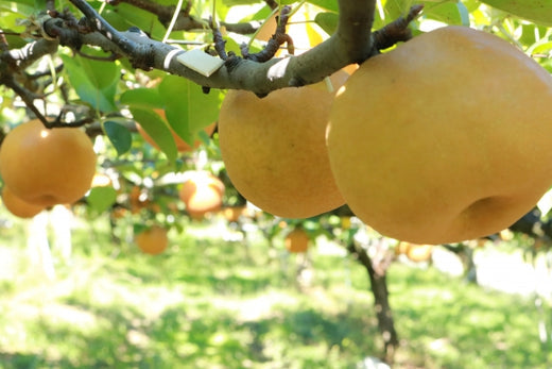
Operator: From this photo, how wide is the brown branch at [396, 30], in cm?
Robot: 1.3cm.
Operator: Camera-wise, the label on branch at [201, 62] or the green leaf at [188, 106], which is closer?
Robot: The label on branch.
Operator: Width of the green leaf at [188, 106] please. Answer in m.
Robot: 0.059m.
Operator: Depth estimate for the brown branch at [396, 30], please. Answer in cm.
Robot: 51.4cm.
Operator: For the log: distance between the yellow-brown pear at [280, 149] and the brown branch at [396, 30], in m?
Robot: 0.126m.
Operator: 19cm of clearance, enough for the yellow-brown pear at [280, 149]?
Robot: Yes.
